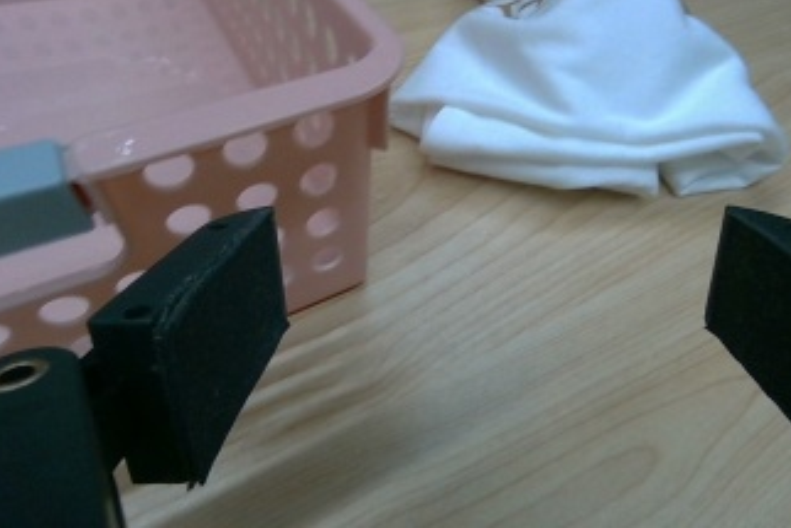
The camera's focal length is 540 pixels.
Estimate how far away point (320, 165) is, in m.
0.124
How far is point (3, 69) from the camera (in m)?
0.234
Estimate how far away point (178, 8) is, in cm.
28.2
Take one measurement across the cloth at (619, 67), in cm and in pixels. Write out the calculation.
Real span: about 13.4 cm
Opposite edges: (418, 67), (745, 67)
Apparent span = 745 - 418 = 327 px
